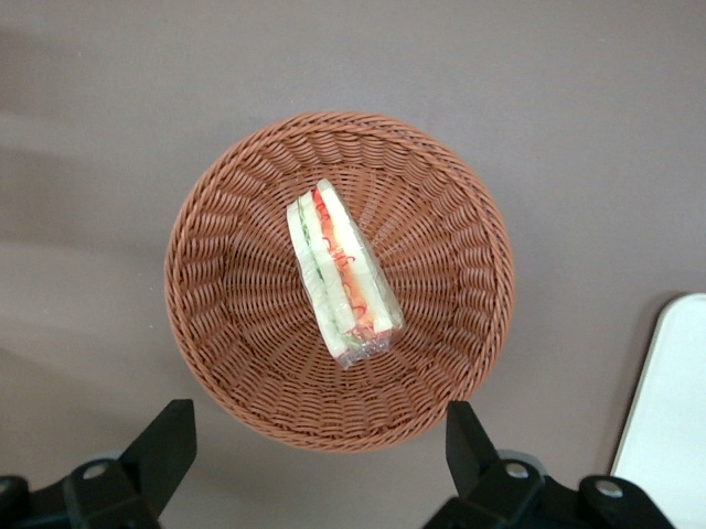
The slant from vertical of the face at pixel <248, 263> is 84 degrees.
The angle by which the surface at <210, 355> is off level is 61 degrees.
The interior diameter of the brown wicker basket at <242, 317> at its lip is 27.3 cm.
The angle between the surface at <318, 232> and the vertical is 39 degrees.
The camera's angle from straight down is 9 degrees.
